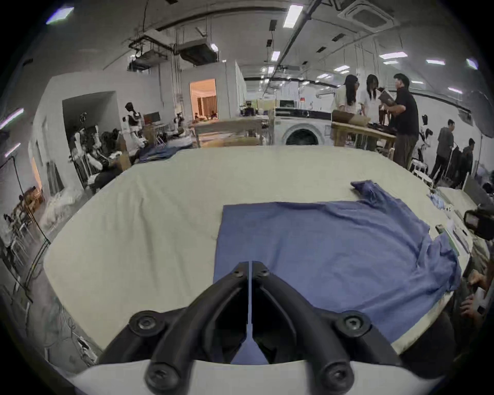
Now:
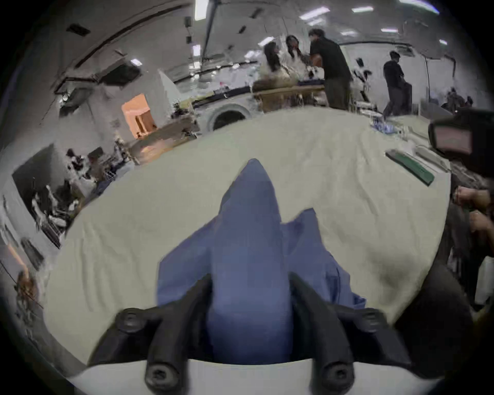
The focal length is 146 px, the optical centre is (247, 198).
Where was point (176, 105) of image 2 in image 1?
[247, 102]
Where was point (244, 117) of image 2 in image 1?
[317, 142]
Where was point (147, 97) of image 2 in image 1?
[217, 84]
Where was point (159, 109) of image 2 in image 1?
[225, 99]
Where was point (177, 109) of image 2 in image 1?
[247, 106]
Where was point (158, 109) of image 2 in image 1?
[224, 99]
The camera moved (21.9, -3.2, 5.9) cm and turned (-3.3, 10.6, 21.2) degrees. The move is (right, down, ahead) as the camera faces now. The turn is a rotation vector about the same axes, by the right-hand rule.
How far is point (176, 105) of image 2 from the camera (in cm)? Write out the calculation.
Match in image 1: (247, 102)
Lens distortion: too large to triangulate
Estimated depth: about 207.1 cm
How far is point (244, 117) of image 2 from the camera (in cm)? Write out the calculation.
Match in image 1: (317, 142)
Lens distortion: too large to triangulate
Estimated depth: about 131.2 cm
